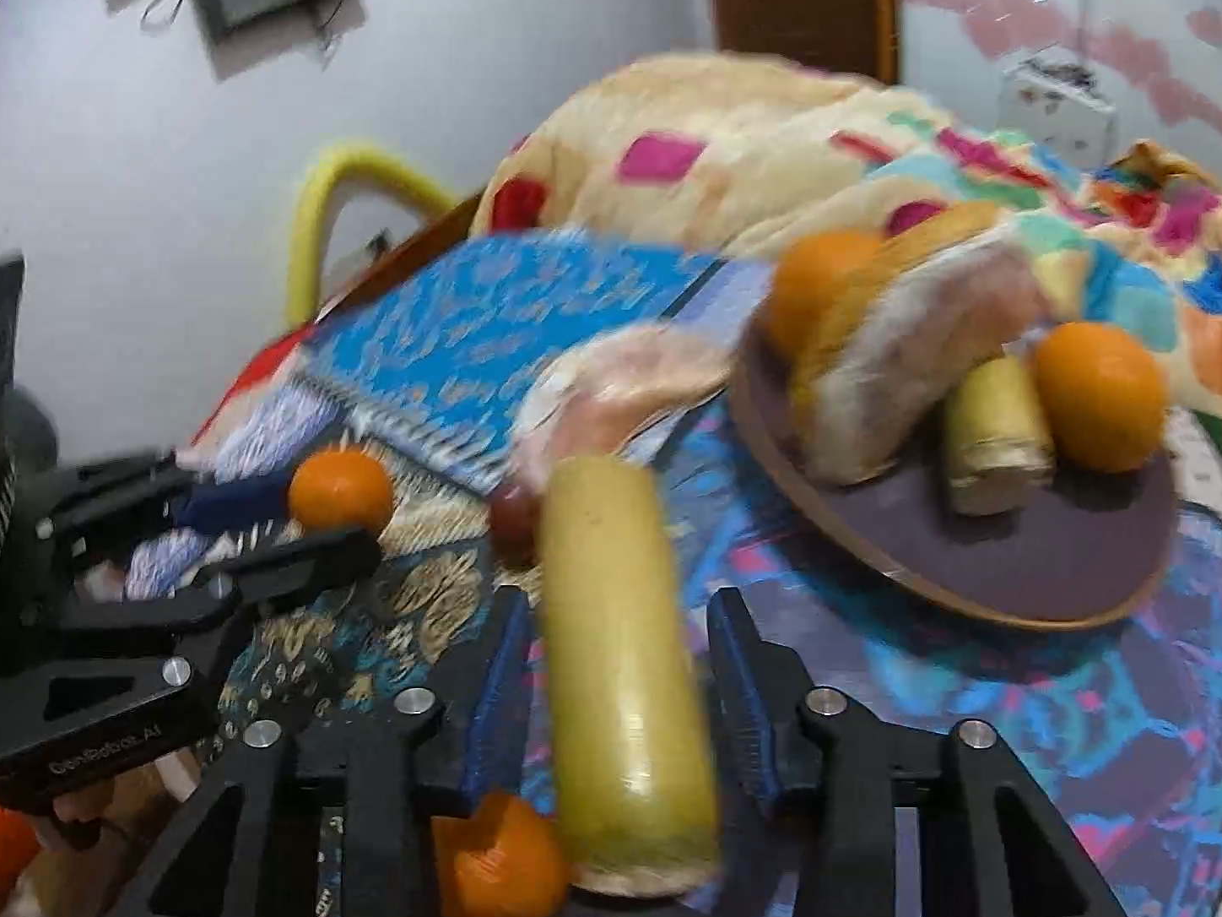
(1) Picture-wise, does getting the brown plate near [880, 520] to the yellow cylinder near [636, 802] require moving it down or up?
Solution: down
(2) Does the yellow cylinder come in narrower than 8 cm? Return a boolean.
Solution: True
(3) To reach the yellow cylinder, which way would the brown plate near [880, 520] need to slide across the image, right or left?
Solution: left
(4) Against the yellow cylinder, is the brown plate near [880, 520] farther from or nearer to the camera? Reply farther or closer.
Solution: farther
